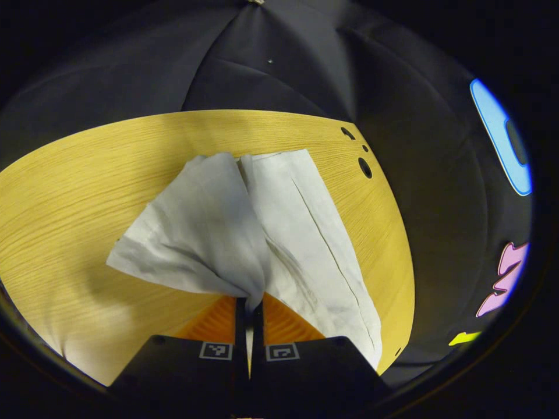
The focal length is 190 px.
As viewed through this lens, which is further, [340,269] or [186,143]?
[340,269]

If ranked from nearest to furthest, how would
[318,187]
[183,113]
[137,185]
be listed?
[137,185] < [183,113] < [318,187]

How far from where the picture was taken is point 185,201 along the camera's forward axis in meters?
0.14

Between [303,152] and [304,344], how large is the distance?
25.8cm

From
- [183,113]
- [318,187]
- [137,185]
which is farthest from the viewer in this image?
[318,187]

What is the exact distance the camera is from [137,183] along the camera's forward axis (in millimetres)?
122

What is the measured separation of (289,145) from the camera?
254mm

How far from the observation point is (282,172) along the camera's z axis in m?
0.23

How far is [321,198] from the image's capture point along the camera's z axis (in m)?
0.25

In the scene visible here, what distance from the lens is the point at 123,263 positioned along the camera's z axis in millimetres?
97

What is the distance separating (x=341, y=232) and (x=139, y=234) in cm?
23.4

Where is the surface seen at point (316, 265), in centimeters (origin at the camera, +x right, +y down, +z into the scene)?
(4.4, 7.2, 20.3)

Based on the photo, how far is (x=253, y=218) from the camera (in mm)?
172

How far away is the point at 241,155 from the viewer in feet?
0.65

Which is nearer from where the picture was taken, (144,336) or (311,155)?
(144,336)

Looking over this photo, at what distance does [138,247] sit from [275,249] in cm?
12.6

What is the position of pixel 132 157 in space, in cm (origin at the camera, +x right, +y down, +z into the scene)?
(-13.1, -5.6, 12.4)

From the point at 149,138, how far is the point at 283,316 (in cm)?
20.7

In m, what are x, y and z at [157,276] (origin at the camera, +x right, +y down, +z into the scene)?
(-0.090, 0.058, 0.109)

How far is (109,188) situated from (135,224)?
0.04 meters

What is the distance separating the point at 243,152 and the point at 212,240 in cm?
12.2

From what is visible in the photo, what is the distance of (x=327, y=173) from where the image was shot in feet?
0.91

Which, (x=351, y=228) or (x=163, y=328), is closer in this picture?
(x=163, y=328)
